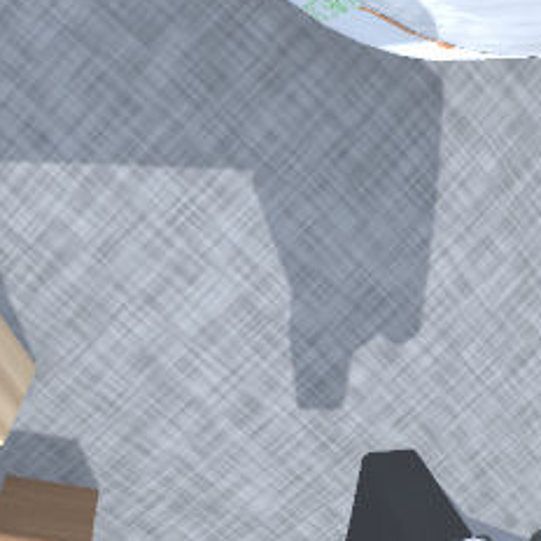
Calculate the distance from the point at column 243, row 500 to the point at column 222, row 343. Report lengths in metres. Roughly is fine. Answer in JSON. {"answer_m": 0.04}
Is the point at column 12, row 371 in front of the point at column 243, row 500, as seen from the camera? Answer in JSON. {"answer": true}
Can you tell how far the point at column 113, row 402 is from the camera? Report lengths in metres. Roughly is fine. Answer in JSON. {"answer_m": 0.12}
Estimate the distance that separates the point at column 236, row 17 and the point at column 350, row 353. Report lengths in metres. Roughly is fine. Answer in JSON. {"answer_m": 0.07}
